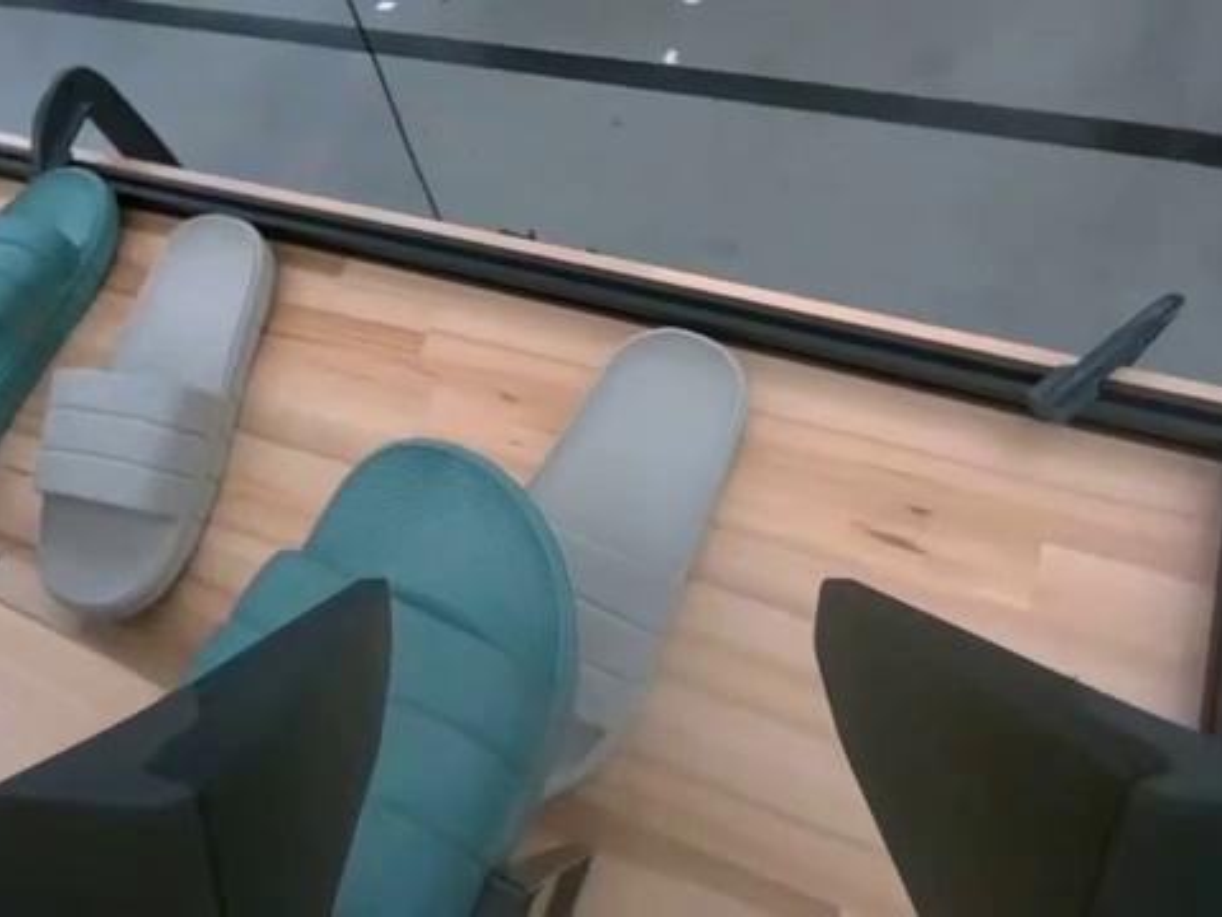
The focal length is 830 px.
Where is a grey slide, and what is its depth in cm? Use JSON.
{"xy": [141, 411], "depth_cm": 44.7}
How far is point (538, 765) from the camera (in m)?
0.22
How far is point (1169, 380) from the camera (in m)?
0.39
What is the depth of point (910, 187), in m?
1.46
